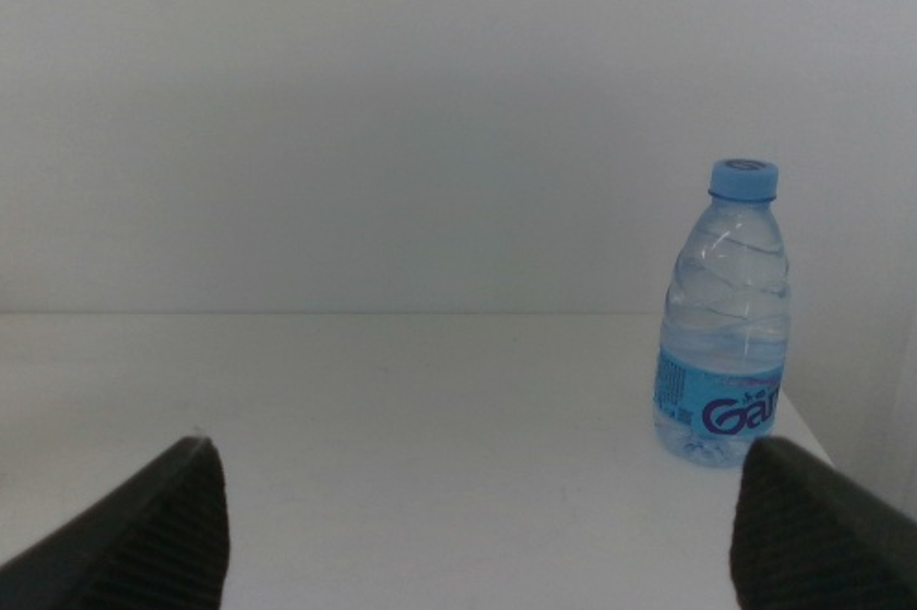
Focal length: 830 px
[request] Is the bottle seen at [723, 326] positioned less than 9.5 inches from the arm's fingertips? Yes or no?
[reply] no
